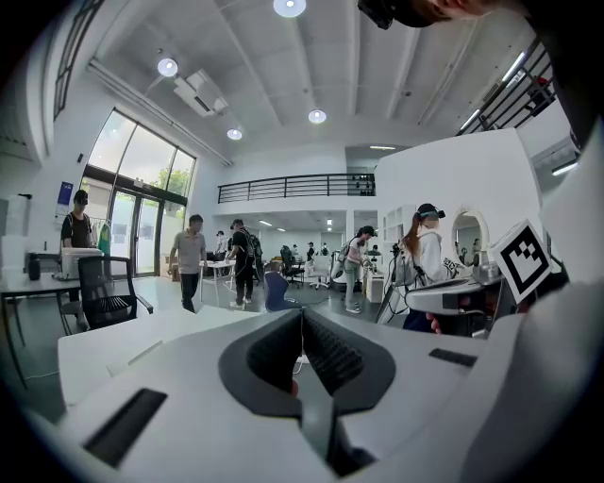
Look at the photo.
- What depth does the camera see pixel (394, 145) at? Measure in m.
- Approximately 4.778 m
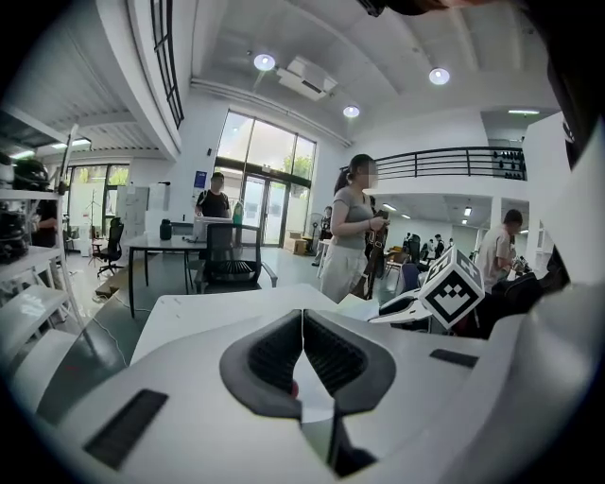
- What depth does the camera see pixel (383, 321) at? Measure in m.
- Approximately 0.216 m
